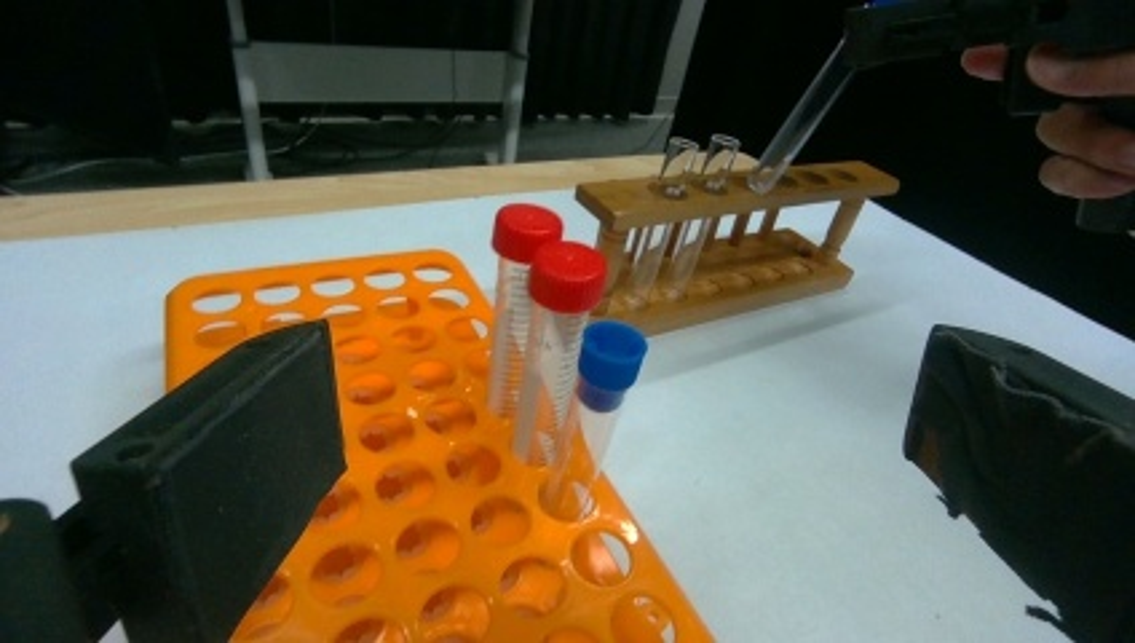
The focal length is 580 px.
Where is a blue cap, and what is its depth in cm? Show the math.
Pixel: (611, 352)
Edges: (606, 389), (618, 323)
Size in pixels = √((618 − 606)² + (389 − 323)²) = 67 px
Real size ≈ 1.7 cm
Distance = focal length × real size / size in pixels = 580 × 1.7 / 67 = 14.7 cm
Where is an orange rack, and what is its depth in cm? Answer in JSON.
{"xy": [432, 558], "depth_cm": 16.7}
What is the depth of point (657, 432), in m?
0.284
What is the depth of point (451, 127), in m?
2.269
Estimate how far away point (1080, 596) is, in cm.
6.3
